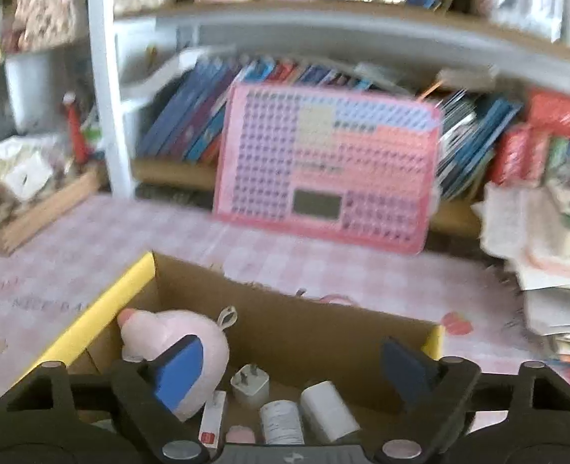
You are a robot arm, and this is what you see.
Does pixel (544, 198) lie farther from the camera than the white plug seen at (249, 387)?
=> yes
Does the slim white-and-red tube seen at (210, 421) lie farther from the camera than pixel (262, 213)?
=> no
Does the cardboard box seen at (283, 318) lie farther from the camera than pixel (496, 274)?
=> no
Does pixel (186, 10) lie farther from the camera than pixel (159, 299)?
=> yes
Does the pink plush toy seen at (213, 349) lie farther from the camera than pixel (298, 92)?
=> no
